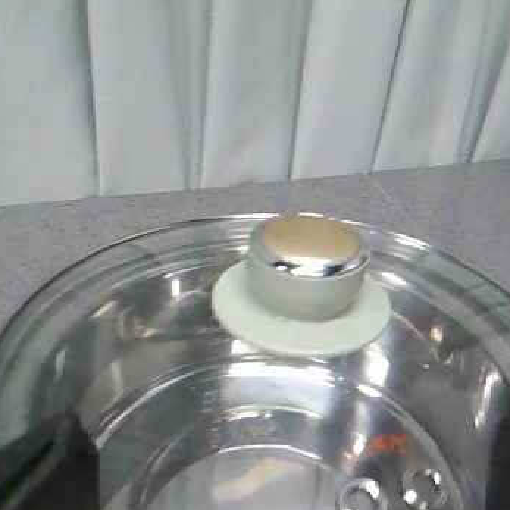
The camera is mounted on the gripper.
The lid knob located at (306,259) is roughly 4 cm across.
The distance between the lens and the lid knob located at (306,259) is 26 cm.
The estimated depth of the pot from the camera is 26 cm.
